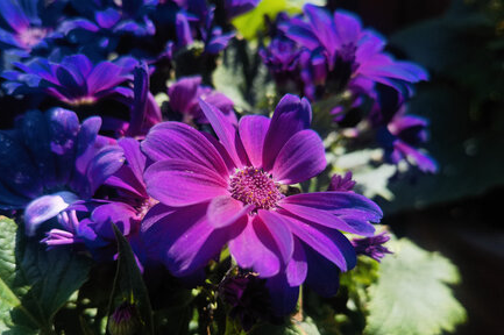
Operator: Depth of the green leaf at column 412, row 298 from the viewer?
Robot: Roughly 26.7 centimeters from the viewpoint.
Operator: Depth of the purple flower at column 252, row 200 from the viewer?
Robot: Roughly 19.4 centimeters from the viewpoint.
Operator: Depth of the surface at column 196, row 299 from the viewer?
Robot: Roughly 20.5 centimeters from the viewpoint.
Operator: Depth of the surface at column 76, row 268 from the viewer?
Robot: Roughly 19.4 centimeters from the viewpoint.
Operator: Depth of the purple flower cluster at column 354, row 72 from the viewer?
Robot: Roughly 23.7 centimeters from the viewpoint.
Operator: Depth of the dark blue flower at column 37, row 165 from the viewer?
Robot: Roughly 20.4 centimeters from the viewpoint.
